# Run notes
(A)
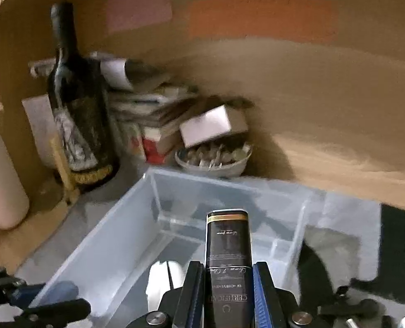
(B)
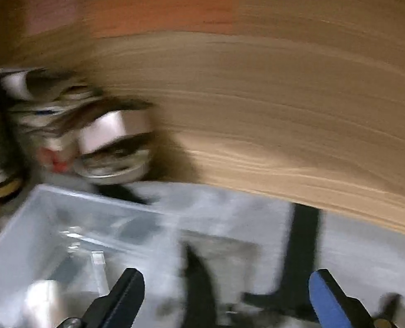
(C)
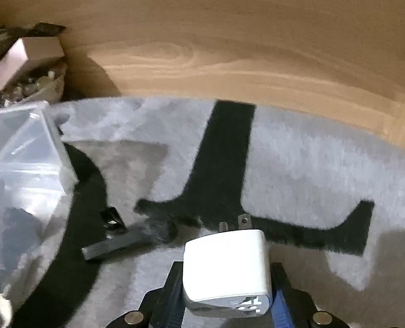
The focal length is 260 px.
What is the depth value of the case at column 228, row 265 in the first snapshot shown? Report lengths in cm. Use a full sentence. The scene depth at the case at column 228, row 265 in the first snapshot shown is 10.7 centimeters.
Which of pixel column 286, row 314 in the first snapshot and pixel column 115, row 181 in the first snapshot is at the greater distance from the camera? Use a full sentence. Of the two, pixel column 286, row 314 in the first snapshot and pixel column 115, row 181 in the first snapshot, the farther is pixel column 115, row 181 in the first snapshot.
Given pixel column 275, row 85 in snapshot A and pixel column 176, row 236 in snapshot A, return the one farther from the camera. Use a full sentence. Of pixel column 275, row 85 in snapshot A and pixel column 176, row 236 in snapshot A, the more remote from the camera is pixel column 275, row 85 in snapshot A.
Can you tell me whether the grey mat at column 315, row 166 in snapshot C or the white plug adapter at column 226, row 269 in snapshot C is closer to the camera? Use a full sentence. Between the grey mat at column 315, row 166 in snapshot C and the white plug adapter at column 226, row 269 in snapshot C, the lens is nearest to the white plug adapter.
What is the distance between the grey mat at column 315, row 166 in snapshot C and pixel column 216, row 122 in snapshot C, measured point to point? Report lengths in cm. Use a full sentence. The distance separating the grey mat at column 315, row 166 in snapshot C and pixel column 216, row 122 in snapshot C is roughly 9.7 centimeters.
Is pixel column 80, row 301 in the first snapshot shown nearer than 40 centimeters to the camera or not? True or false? True.
